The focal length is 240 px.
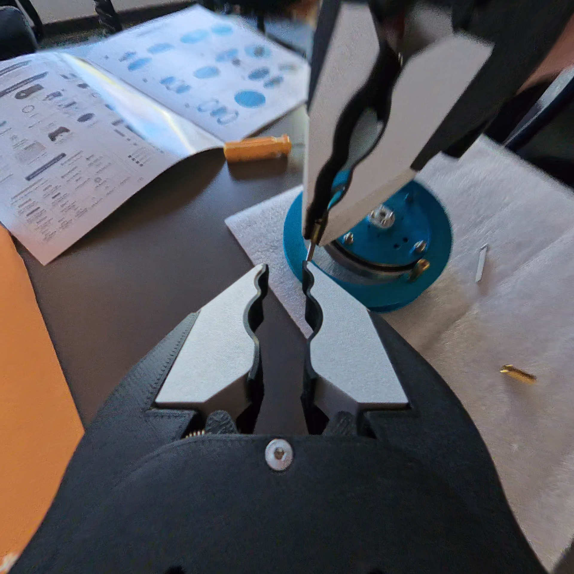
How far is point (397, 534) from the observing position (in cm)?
4.0

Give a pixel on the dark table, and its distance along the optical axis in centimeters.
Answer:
(155, 264), 19.2 centimeters

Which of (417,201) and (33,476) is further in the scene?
(417,201)

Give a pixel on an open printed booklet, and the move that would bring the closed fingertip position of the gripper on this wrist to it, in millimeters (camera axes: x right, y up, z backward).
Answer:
(108, 124), offset (-181, 151, -93)

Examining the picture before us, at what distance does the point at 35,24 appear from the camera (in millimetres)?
1066

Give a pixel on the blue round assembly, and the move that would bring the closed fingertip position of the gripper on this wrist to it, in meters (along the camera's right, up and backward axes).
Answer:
(366,279), offset (0.058, -0.009, -0.022)

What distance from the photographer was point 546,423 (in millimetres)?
144

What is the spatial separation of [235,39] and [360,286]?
0.447 metres

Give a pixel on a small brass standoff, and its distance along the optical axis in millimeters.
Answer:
(316,231), 147 millimeters

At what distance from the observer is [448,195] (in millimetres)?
232

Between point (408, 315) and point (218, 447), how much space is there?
0.161 m

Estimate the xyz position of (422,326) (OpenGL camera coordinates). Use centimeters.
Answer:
(9.6, -2.8, -17.1)

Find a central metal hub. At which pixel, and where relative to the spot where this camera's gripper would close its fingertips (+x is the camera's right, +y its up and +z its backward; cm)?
[382, 216], offset (7.3, 3.9, -2.9)

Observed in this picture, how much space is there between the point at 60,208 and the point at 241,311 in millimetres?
224

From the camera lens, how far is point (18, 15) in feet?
3.224

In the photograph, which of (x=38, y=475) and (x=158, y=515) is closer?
(x=158, y=515)

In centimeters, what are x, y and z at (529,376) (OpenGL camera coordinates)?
(15.1, -5.6, -15.0)

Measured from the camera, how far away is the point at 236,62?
0.341 meters

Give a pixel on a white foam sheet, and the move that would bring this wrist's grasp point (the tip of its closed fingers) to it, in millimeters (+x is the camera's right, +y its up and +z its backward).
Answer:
[465, 310], offset (132, -32, -24)

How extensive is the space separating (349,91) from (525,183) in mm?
250

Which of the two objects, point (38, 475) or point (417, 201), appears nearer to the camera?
point (38, 475)

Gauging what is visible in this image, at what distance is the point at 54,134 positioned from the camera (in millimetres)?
239

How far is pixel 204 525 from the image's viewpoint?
0.041 meters
